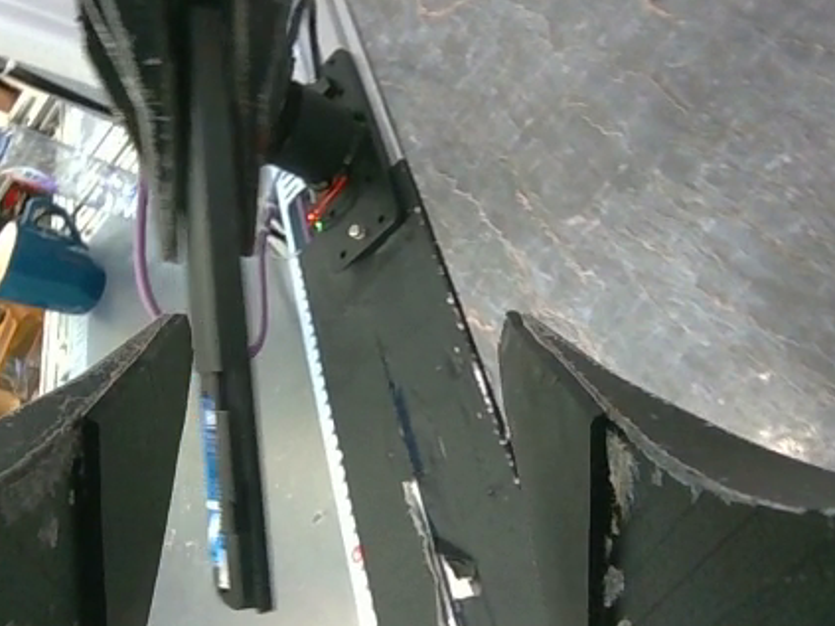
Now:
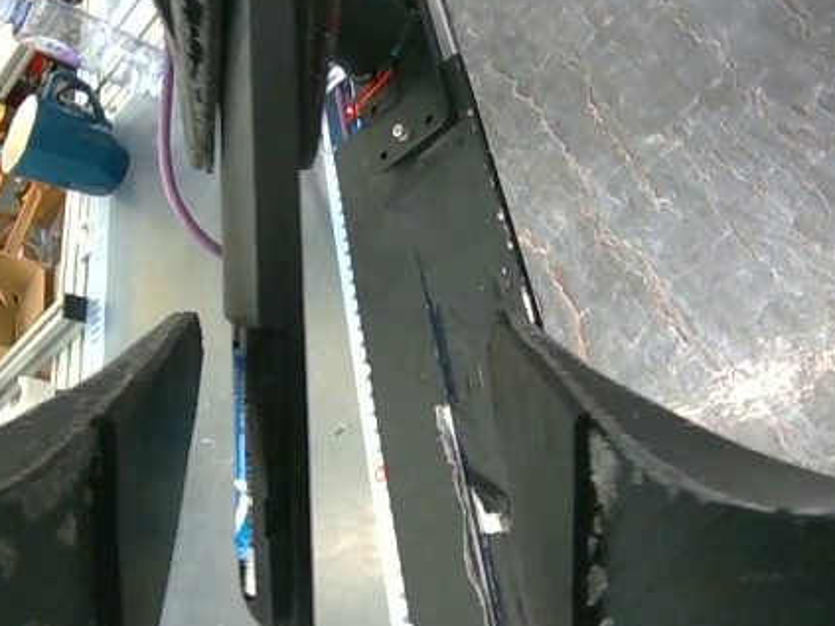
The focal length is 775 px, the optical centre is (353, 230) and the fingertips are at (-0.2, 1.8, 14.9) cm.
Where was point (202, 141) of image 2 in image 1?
[170, 238]
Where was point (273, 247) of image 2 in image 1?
[229, 304]
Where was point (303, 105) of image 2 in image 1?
[243, 205]
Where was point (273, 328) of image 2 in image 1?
[232, 368]
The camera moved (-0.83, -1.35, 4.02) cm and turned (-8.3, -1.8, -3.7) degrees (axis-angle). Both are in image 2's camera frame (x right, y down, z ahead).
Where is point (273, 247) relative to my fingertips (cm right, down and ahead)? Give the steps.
Same point in image 1: (229, 304)
Lens distortion: small
Without the rotation = (229, 304) rotated by (8.3, 1.8, 3.7) degrees = (253, 184)
Shift in y = 184 − 247 = -63 px
Pixels from centre = 184 − 230 = -46 px
Depth = (focal length × move down − pixels from centre × move ahead) ÷ shift = (775 × (-1.35) − (-46) × 4.02) ÷ (-63) = (-1046.25 − (-184.92)) ÷ (-63) = -861.33 ÷ (-63) = 13.7 cm
Right of the camera = (x − centre x) × depth ÷ focal length = (273 − 353) × 13.7 ÷ 775 = -1.4 cm
Down from the camera = (y − centre y) × depth ÷ focal length = (247 − 230) × 13.7 ÷ 775 = 0.3 cm
Offset = (right, down, depth) − fingertips = (-1.4, 0.3, 13.7) − (-0.2, 1.8, 14.9) = (-1.2, -1.5, -1.2) cm
Between the fingers? no
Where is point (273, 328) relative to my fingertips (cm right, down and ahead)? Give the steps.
Same point in image 1: (232, 368)
Lens distortion: small
Without the rotation = (232, 368) rotated by (8.3, 1.8, 3.7) degrees = (254, 247)
Shift in y = 247 − 328 = -81 px
Pixels from centre = 247 − 230 = 17 px
Depth = (focal length × move down − pixels from centre × move ahead) ÷ shift = (775 × (-1.35) − 17 × 4.02) ÷ (-81) = (-1046.25 − 68.34) ÷ (-81) = -1114.59 ÷ (-81) = 13.8 cm
Right of the camera = (x − centre x) × depth ÷ focal length = (273 − 353) × 13.8 ÷ 775 = -1.4 cm
Down from the camera = (y − centre y) × depth ÷ focal length = (328 − 230) × 13.8 ÷ 775 = 1.7 cm
Offset = (right, down, depth) − fingertips = (-1.4, 1.7, 13.8) − (-0.2, 1.8, 14.9) = (-1.2, -0.1, -1.1) cm
Between the fingers? yes
